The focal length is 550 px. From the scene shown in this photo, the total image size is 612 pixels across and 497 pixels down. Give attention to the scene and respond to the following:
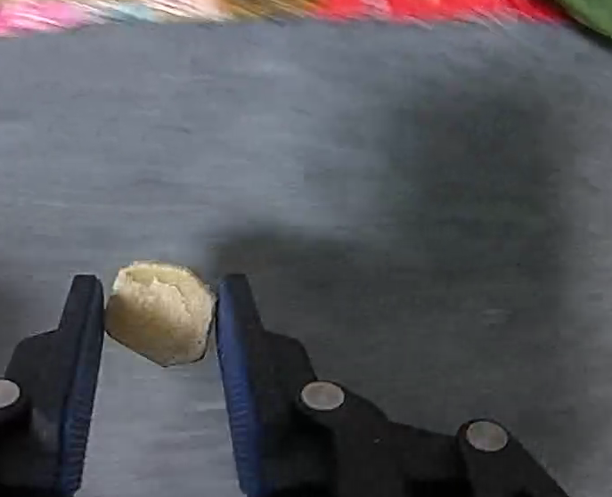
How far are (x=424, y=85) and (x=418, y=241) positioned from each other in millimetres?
54

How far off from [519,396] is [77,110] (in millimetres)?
186

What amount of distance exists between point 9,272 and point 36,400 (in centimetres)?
12.0

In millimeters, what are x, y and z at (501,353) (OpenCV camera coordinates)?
(62, 33, 161)

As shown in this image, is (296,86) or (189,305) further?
(296,86)

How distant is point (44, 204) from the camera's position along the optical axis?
0.183 metres

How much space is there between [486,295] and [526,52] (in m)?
0.085

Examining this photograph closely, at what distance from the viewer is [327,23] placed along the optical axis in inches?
7.49

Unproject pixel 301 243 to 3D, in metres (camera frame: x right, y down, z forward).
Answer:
(-0.001, -0.002, 0.176)

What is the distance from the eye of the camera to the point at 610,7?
0.524 feet

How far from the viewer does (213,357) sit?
0.170 meters

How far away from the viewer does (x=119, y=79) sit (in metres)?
0.194

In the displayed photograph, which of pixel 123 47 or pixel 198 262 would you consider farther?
pixel 123 47

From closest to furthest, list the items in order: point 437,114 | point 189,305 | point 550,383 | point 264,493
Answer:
point 264,493 < point 189,305 < point 550,383 < point 437,114

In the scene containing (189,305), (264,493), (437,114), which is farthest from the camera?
(437,114)

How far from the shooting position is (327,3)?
19.2 cm

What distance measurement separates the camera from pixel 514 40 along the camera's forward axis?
0.585 ft

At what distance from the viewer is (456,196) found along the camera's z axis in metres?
0.174

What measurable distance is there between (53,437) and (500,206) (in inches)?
5.75

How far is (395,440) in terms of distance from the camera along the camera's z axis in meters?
0.077

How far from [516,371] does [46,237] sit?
0.539 ft

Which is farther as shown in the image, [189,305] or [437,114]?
[437,114]

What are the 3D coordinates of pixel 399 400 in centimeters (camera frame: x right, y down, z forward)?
(3.0, 4.6, 16.1)
